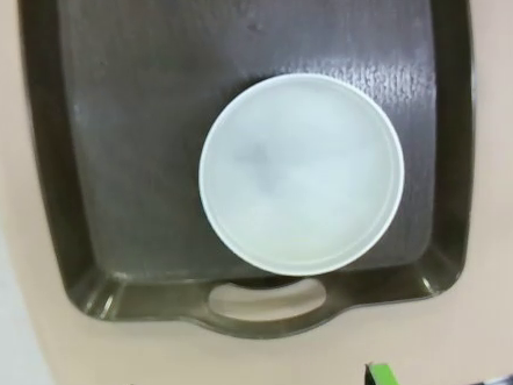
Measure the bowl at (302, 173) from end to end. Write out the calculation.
True size ≈ 13.7 cm
Edge pixels: (199, 175), (404, 175)
Size in pixels = 404 - 199 = 205 px
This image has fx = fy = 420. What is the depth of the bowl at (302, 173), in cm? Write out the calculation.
Distance = focal length × true size / size in pixels = 420 × 13.7 / 205 = 28.1 cm
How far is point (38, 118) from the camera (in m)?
0.243
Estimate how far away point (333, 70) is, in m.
0.248
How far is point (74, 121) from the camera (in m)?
0.260
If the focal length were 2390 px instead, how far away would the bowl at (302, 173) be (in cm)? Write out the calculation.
Distance = focal length × true size / size in pixels = 2390 × 13.7 / 205 = 159.7 cm
